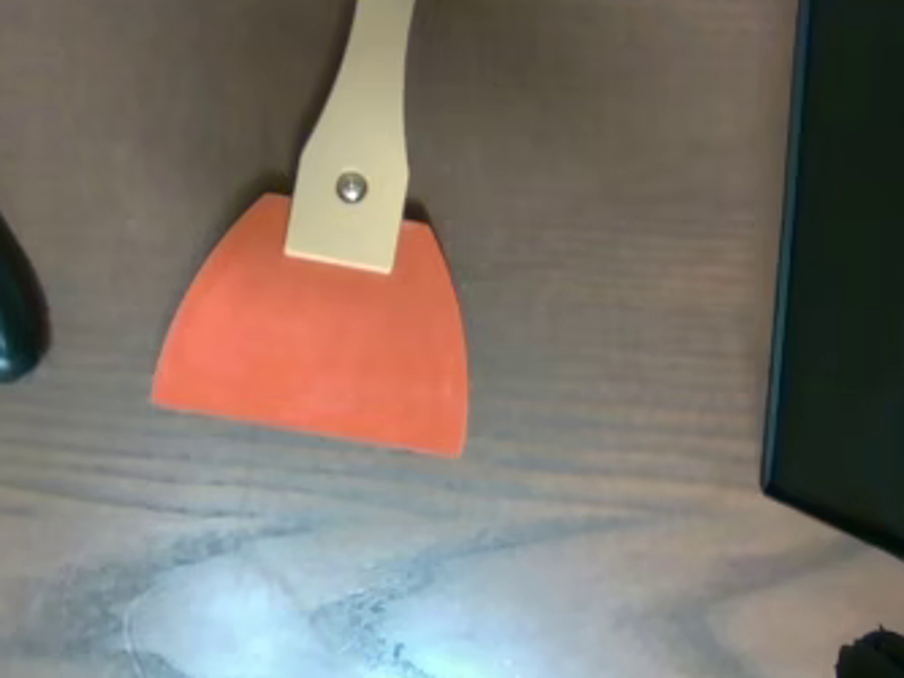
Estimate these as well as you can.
To be centred horizontally in the shot, must the orange scraper @ <313, 343> move to the right or to the left? Answer: right
is the robot's hand on the left or right of the beige handle @ <348, 188> in this shot? Answer: right
Is a 100 millimetres forward movement of the gripper going to overshoot the beige handle @ <348, 188> with the fingertips? Answer: no
Does the beige handle @ <348, 188> need to move down or up in the image so that it reaches the orange scraper @ <313, 343>? Answer: down
In the direction the gripper is pointing, would moving 80 millimetres leave the fingertips short of the orange scraper @ <313, 343>? Answer: yes
